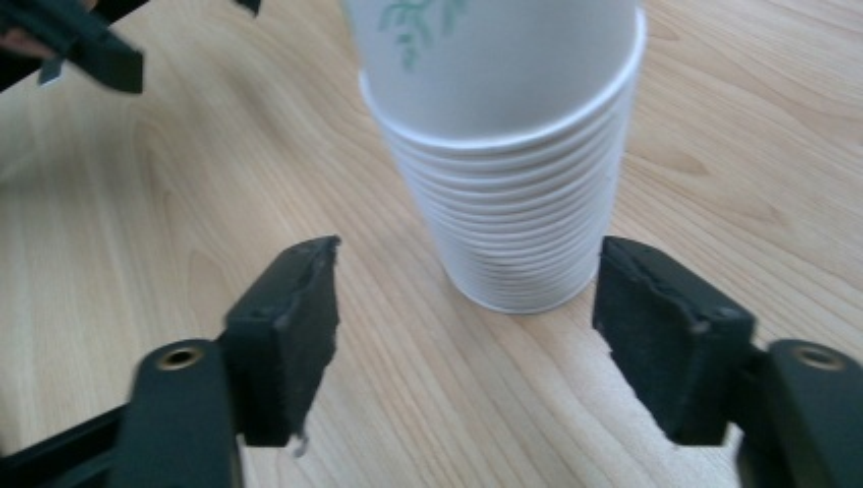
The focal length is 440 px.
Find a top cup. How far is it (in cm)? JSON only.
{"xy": [483, 68], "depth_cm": 8.8}
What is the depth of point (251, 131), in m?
0.289
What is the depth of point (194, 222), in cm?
26.0
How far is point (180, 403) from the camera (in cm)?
5.8
